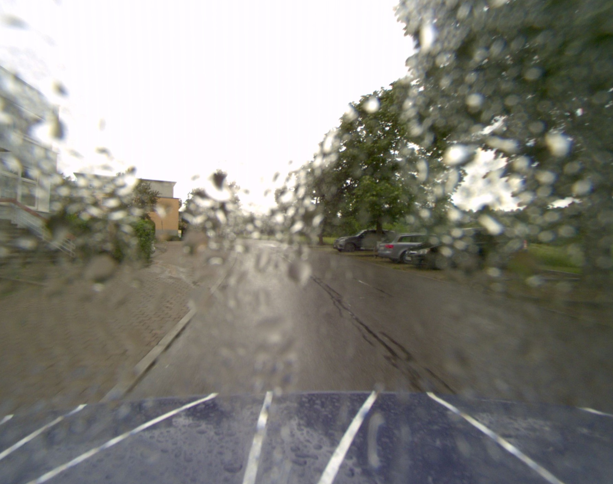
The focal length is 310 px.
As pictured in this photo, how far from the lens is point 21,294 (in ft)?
23.3

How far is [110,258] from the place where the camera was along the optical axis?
11637mm

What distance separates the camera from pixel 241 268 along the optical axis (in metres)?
14.5

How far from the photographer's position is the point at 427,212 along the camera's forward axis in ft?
75.2

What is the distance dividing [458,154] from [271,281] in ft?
24.3

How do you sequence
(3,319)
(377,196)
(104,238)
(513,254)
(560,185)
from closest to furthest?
(3,319) → (560,185) → (104,238) → (513,254) → (377,196)

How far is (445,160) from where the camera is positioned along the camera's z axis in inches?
423

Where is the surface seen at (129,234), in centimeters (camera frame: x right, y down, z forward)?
(-772, -34, 1269)

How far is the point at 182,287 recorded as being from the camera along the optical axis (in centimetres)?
906

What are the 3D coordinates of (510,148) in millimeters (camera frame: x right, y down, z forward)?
(4752, -2221, 7995)

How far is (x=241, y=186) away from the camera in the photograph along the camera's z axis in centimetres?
3337

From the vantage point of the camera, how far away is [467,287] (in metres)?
9.69

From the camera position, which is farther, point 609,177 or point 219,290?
point 219,290

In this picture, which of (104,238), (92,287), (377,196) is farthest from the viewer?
(377,196)

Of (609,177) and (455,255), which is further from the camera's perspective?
(455,255)

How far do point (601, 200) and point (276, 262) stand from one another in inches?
495

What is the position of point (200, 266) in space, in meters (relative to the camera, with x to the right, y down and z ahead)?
(-5.08, 1.16, 14.33)

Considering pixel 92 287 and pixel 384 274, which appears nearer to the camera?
pixel 92 287

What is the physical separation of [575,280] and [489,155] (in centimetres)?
576

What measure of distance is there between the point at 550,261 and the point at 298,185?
24636 mm

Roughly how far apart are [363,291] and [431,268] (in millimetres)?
4859

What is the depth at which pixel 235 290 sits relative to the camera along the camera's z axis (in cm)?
907

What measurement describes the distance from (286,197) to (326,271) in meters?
22.6
